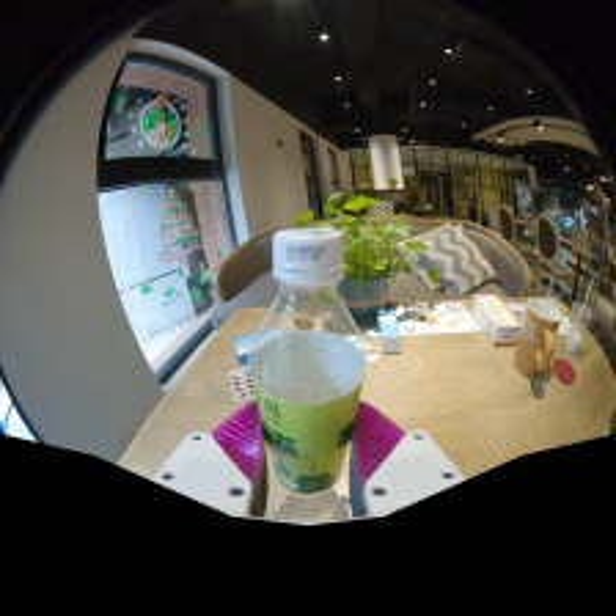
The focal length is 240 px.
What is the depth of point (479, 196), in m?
4.54
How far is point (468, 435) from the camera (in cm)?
24.3
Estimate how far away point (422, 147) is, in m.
4.58
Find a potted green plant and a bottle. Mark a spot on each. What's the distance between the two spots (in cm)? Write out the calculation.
Potted green plant: at (372, 259), depth ≈ 47.7 cm
Bottle: at (306, 358), depth ≈ 9.0 cm
Offset across the image ≈ 17.5 cm
Depth offset = 47.7 - 9.0 = 38.7 cm
Total distance = √(offset across the image² + depth offset²) = √(17.5² + 38.7²) = 42.5 cm
